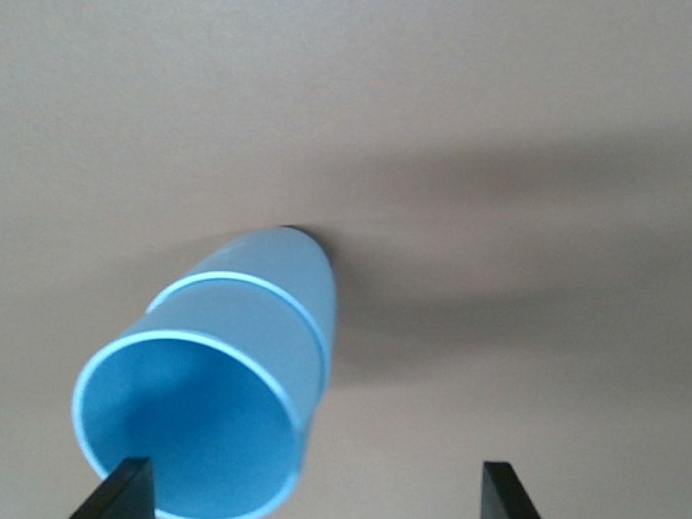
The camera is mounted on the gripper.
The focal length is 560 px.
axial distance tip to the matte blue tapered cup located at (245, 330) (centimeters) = 2.7
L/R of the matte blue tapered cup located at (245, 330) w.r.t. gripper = left
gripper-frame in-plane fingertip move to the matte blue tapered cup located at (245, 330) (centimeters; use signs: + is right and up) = [-2.7, 3.7]
